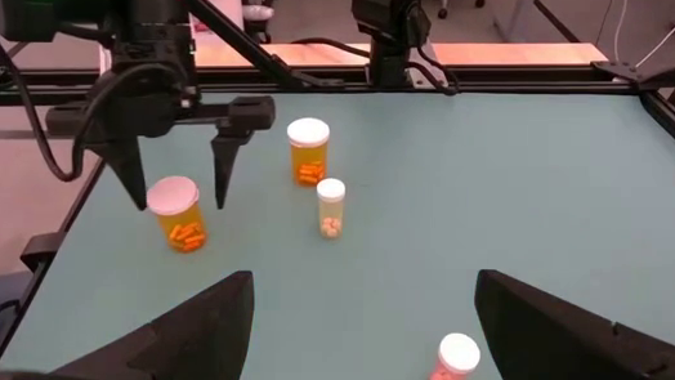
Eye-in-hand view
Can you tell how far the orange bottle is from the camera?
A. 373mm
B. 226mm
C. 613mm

A.

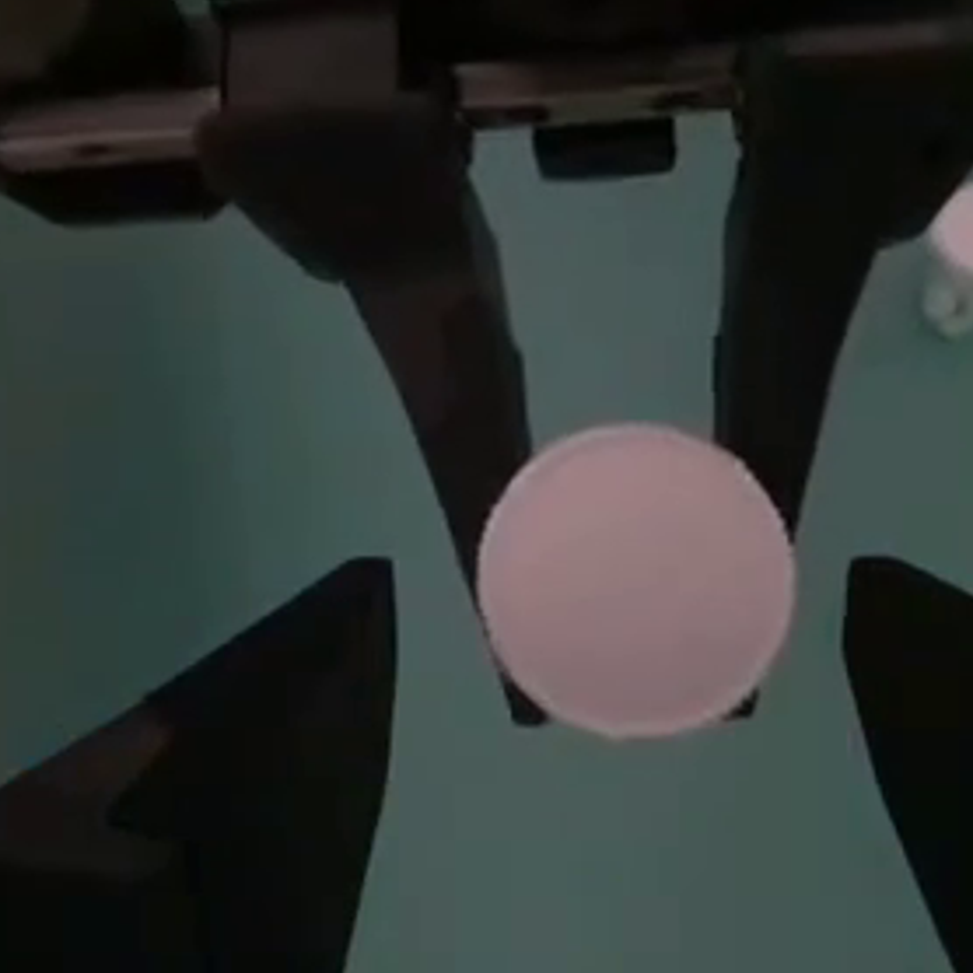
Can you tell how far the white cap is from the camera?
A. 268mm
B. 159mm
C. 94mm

C.

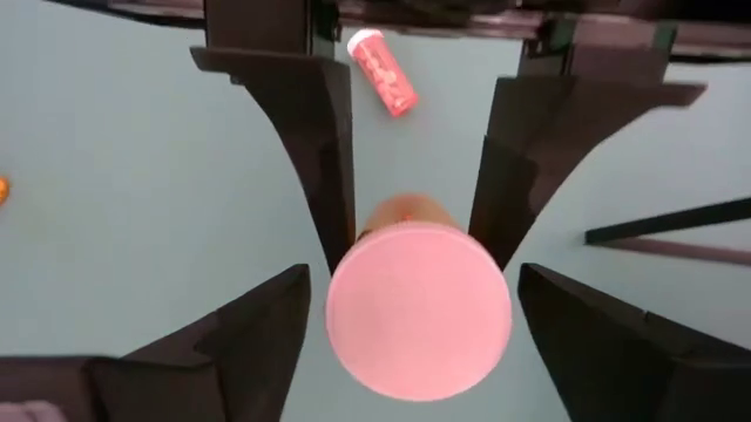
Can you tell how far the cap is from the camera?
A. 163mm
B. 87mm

B.

